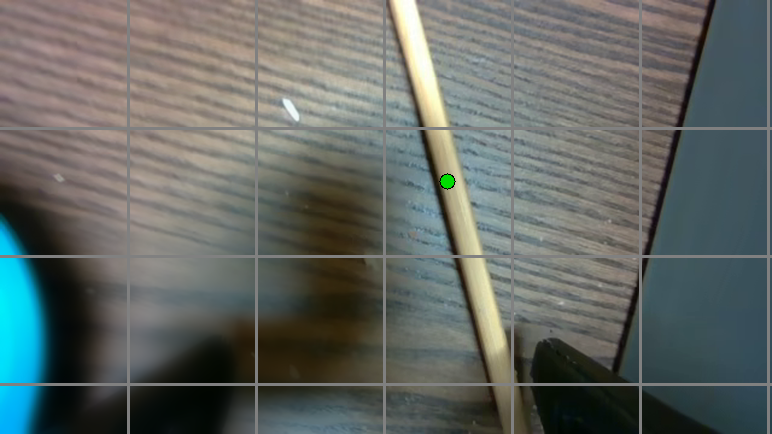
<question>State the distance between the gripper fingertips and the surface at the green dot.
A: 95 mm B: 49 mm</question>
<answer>B: 49 mm</answer>
